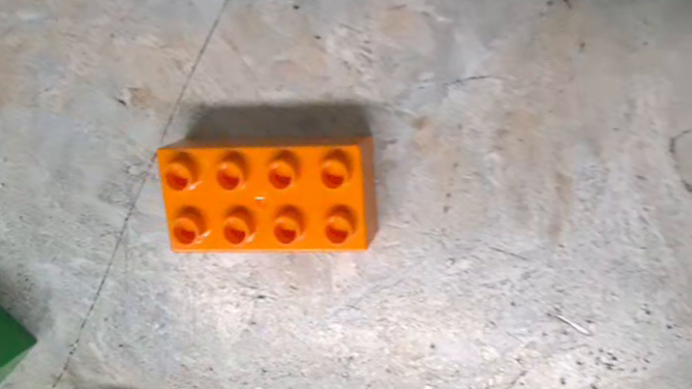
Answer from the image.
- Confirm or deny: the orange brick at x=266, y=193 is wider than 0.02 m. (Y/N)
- Y
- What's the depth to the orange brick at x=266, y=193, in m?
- 0.201 m
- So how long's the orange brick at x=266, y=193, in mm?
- 66 mm
